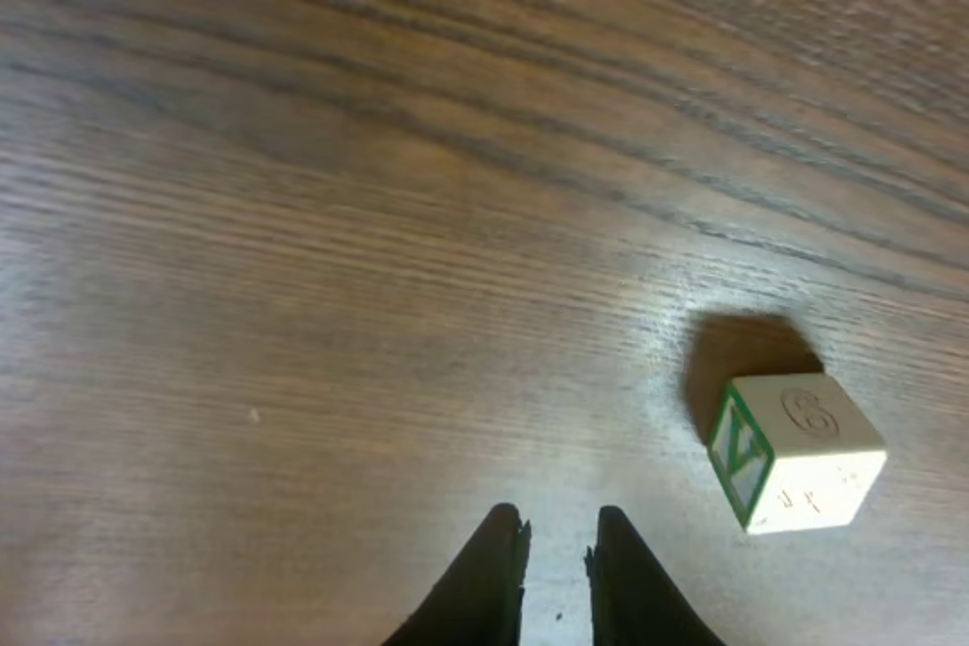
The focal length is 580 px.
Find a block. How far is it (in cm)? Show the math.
Position in the image: (797, 449)
Opposite edges: (711, 458), (883, 448)
Size in pixels = sqrt((883 - 711)**2 + (458 - 448)**2) = 172 px
True size ~ 4.4 cm
Depth = focal length * true size / size in pixels = 580 * 4.4 / 172 = 14.8 cm
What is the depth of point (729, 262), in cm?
13.7
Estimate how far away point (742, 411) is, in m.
0.151
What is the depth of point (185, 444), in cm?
14.2
